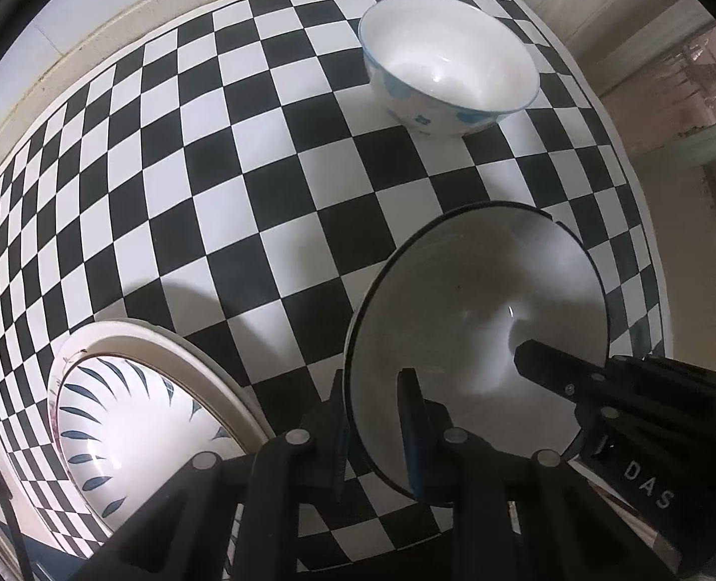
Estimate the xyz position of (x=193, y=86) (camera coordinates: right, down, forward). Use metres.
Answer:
(-0.134, -0.164, 0.181)

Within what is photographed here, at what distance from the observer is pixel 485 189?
196 millimetres

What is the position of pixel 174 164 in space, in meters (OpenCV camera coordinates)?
(-0.132, -0.091, 0.179)

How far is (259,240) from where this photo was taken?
18.3 cm

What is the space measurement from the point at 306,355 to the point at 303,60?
0.220 meters

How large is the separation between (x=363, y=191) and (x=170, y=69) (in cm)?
21.5

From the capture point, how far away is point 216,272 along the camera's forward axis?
7.07 inches

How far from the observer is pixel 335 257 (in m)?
0.187

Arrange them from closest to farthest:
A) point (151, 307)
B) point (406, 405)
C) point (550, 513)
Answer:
point (550, 513), point (406, 405), point (151, 307)

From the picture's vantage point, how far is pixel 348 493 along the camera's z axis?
0.183 m

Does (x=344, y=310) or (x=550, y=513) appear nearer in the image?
(x=550, y=513)

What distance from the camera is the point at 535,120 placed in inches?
8.02

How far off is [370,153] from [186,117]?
5.72 inches

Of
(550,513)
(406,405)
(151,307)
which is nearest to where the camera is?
(550,513)

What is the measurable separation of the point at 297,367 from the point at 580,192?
26.6cm

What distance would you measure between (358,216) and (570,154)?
20.3cm

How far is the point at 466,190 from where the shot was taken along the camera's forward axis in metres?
0.195

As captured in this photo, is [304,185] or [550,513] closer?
[550,513]

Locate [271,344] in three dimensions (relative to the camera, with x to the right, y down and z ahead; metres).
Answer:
(-0.054, 0.033, 0.183)

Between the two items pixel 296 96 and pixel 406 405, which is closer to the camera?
pixel 406 405

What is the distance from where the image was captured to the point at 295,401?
7.20 inches

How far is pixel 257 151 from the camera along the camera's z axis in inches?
7.26

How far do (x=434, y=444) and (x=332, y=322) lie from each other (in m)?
0.121
